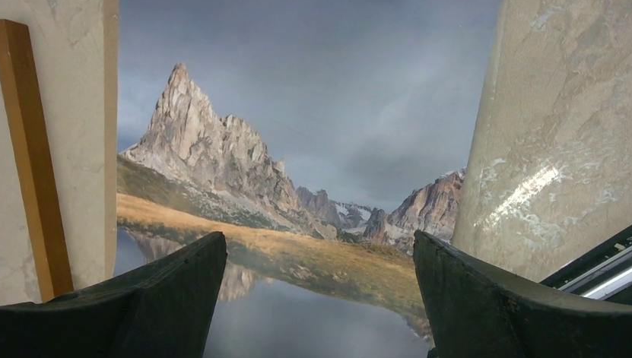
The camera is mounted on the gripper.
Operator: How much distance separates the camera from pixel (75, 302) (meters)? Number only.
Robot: 0.069
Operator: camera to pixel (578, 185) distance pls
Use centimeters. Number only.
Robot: 20.5
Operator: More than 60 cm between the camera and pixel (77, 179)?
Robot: No.
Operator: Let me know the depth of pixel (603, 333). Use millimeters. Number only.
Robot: 47
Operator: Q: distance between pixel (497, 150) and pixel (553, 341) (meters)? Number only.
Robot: 0.184
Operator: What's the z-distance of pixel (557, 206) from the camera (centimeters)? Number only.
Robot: 21.1
